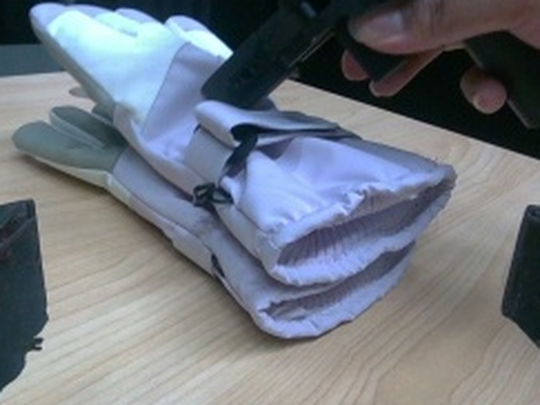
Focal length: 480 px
What's the camera's distance to the surface at 490,339?
Answer: The surface at 490,339 is at a depth of 21.5cm.
Where along the depth axis is the surface at 90,205, counting from the camera?
Answer: Looking through the camera, the surface at 90,205 is about 26.5cm away.
Compute the depth of the surface at 352,221 in camera coordinates.
Answer: The distance between the camera and the surface at 352,221 comes out to 20.2cm.
How far from the camera would you say the surface at 230,359 is?
Answer: By my estimate, the surface at 230,359 is 18.0cm from the camera.
From this vantage point, how far off is the surface at 325,239?
Answer: The scene depth at the surface at 325,239 is 19.5cm.
Is the surface at 432,294 in excess of 50cm from the lens?
Answer: No.
Give the depth of the surface at 478,334 relative to the camera.
Answer: The estimated depth of the surface at 478,334 from the camera is 21.5cm.
